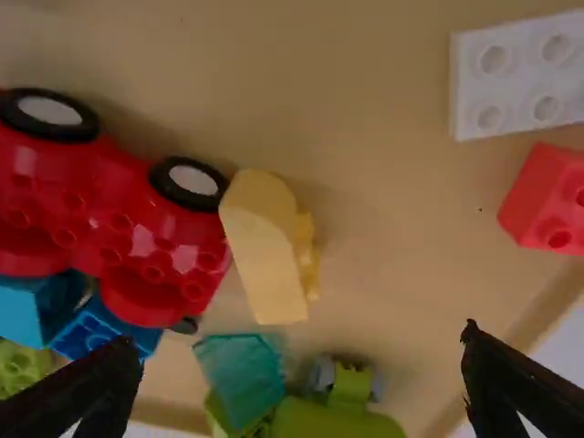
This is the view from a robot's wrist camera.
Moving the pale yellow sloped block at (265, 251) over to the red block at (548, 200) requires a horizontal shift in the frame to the right.
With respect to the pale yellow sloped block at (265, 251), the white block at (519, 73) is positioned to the right in the frame.
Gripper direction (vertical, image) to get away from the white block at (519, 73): down.
